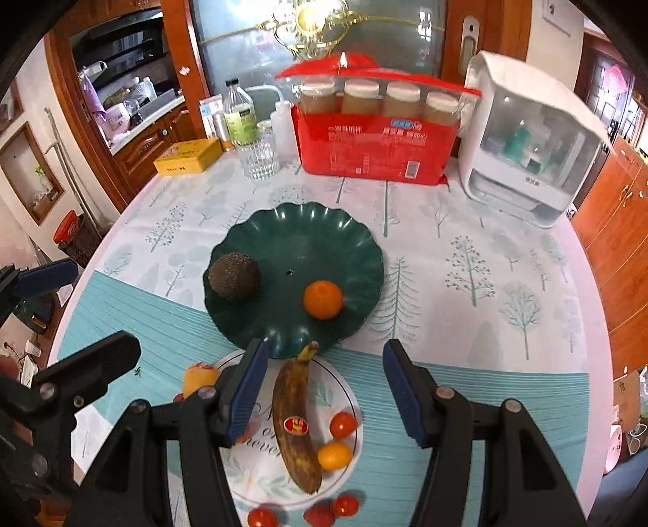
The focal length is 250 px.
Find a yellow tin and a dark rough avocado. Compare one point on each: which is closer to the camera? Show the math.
Yellow tin: at (188, 161), depth ≈ 48.6 cm
Dark rough avocado: at (234, 276), depth ≈ 27.3 cm
Compare the depths: 27.3 < 48.6
Answer: dark rough avocado
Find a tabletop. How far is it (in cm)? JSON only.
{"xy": [465, 251], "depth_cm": 34.6}
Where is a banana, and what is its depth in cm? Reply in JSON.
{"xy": [293, 422], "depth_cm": 20.9}
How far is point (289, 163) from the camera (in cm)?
49.3
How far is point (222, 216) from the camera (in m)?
0.41
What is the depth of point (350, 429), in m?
0.21
